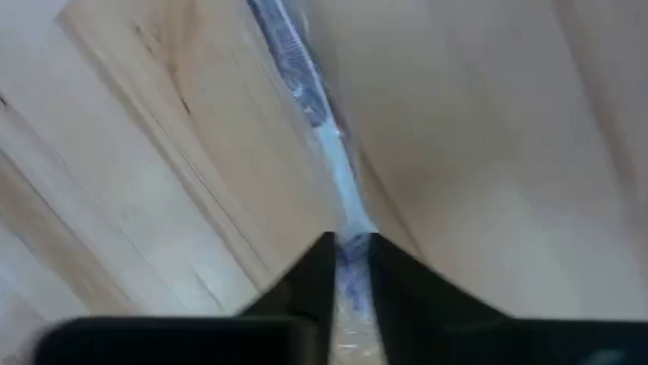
Input: Estimate depth: point column 33, row 266. I need it in inches.
Output: 7 inches
Input: In the actual world, point column 314, row 194 is how far from point column 391, row 69 in inches?
Output: 2 inches
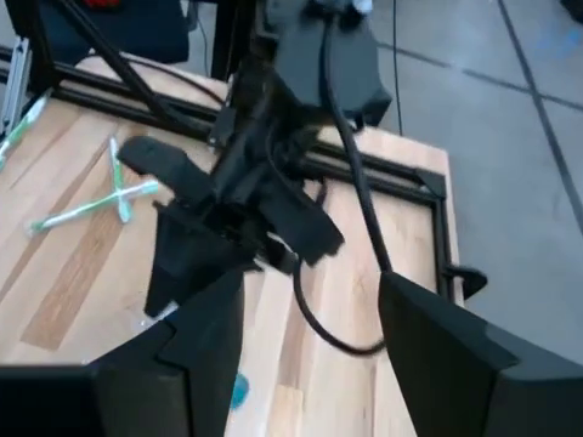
Input: Estimate depth: point column 201, row 66. I need it in inches.
Output: 61 inches
Input: In the actual world, point column 373, row 64 is how far from point column 224, row 418 in inches?
Output: 8 inches
